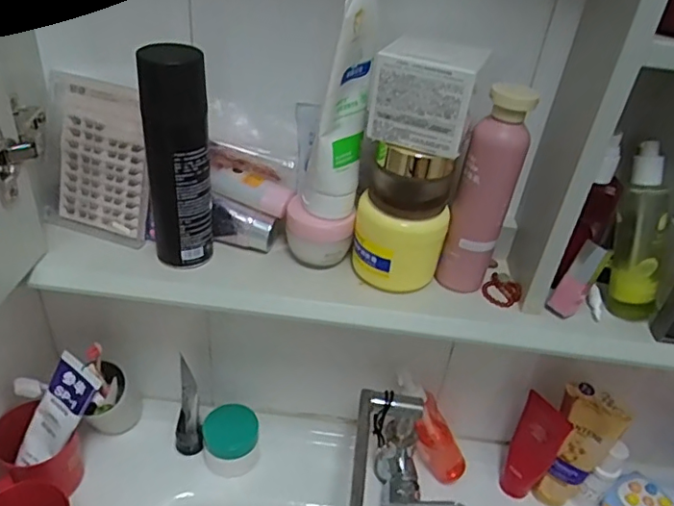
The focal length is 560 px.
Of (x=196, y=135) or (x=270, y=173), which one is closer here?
(x=196, y=135)

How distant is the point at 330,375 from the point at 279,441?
0.107 meters

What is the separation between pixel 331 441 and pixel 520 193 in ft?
1.342

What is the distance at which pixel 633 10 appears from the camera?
362mm

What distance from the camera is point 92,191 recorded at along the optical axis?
1.745 ft

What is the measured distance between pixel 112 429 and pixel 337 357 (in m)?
0.302

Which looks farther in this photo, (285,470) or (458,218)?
(285,470)

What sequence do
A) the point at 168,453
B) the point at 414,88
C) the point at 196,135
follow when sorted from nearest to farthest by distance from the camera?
the point at 414,88 → the point at 196,135 → the point at 168,453

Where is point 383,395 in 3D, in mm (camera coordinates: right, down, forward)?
(53, 165, 653)

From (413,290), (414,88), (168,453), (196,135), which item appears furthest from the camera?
(168,453)

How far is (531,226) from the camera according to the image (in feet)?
1.705

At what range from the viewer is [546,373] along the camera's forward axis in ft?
2.231

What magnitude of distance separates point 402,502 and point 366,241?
34.8 cm

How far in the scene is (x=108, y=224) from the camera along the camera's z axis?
0.530 m

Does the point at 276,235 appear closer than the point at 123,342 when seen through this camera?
Yes

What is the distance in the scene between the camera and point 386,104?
0.421 m

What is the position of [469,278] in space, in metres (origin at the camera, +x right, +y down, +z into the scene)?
(0.122, 0.023, 0.517)

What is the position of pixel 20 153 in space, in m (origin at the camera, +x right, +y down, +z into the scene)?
(-0.249, -0.078, 0.444)

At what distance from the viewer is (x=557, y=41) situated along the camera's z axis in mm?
457

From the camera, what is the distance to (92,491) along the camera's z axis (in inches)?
26.00

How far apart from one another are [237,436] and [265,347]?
0.117 m

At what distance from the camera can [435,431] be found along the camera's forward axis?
2.316ft

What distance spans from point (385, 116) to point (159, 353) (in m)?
0.472
